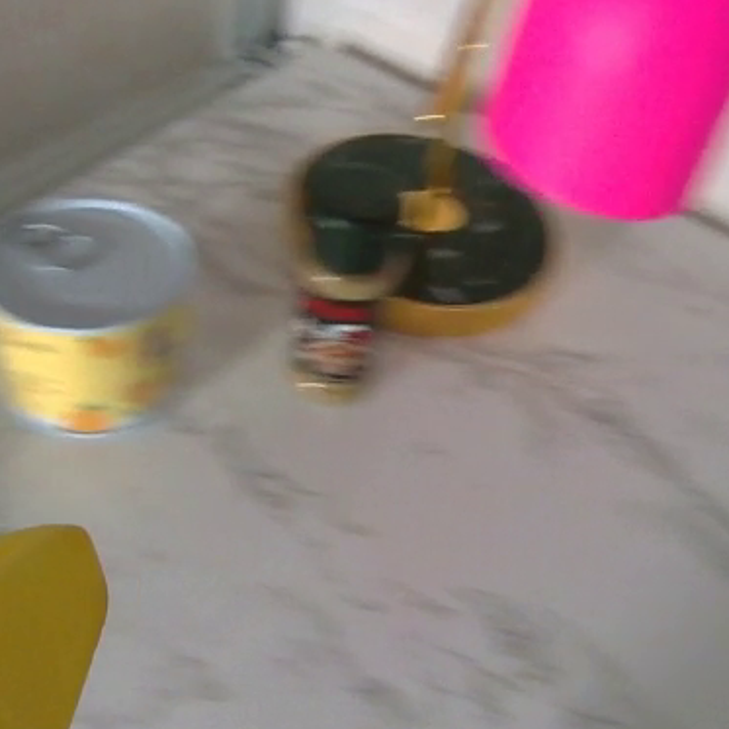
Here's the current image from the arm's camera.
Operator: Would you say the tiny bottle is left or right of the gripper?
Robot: left
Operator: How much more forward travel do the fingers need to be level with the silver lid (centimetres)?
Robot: about 17.2cm
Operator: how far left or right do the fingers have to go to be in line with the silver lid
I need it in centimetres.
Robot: 14.7cm left
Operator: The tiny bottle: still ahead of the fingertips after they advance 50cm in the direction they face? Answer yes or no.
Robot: no
